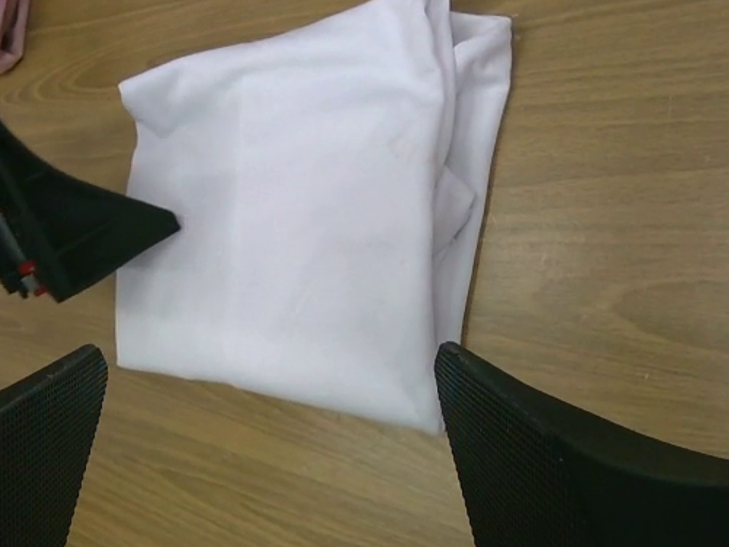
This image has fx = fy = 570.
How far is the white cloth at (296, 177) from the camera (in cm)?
30.5
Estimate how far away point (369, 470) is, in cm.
29.5
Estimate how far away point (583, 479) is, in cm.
7.4
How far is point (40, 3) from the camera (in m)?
0.523
